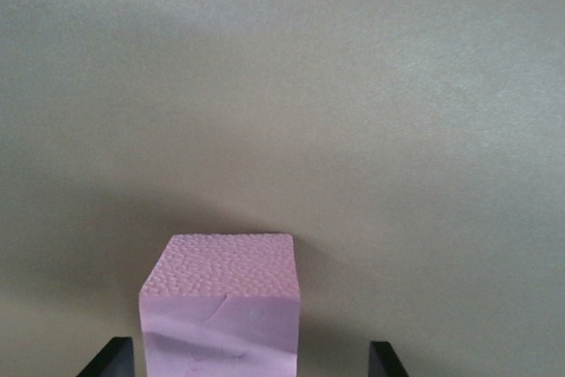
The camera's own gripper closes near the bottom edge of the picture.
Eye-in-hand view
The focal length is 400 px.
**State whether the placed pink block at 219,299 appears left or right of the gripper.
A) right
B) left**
B

